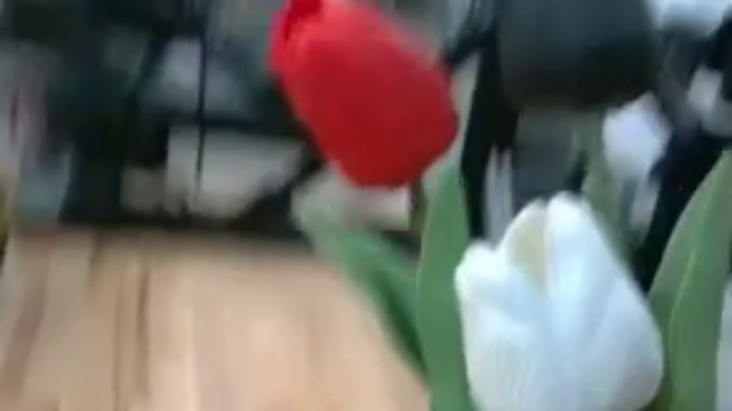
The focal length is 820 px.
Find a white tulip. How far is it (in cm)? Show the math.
Position in the image: (557, 329)
Edge pixels: (468, 366), (636, 282)
Size in pixels = sqrt((636 - 468)**2 + (366 - 282)**2) = 188 px
True size ~ 3.2 cm
Distance = focal length * true size / size in pixels = 820 * 3.2 / 188 = 14.0 cm
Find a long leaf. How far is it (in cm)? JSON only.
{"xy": [693, 274], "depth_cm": 15.7}
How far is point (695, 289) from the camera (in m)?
0.157
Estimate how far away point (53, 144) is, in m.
0.721
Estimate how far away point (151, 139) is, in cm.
76.0
